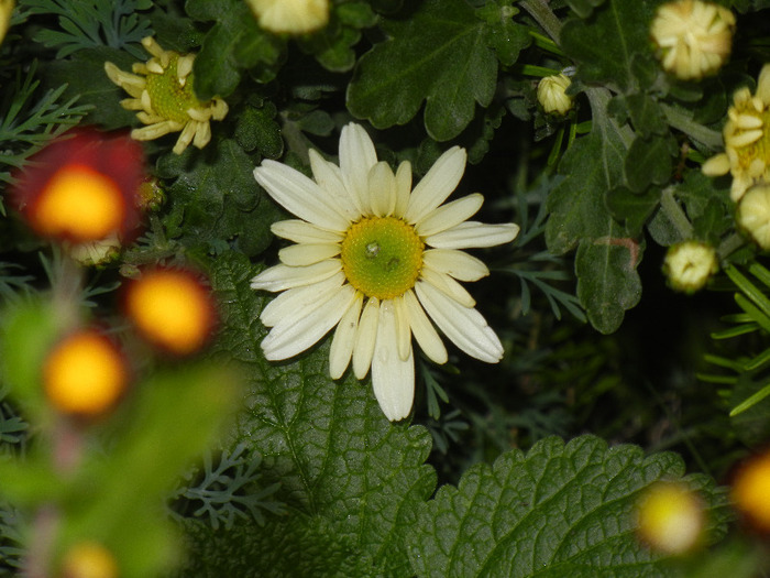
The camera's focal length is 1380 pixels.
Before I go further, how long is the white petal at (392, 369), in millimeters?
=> 21 mm
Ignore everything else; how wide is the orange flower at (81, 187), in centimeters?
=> 1.9 cm
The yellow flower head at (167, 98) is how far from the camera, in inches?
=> 9.3 in
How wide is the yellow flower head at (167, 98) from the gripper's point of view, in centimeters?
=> 2.2 cm
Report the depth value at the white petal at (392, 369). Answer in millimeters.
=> 241 mm
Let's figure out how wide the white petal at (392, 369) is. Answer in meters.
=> 0.007 m
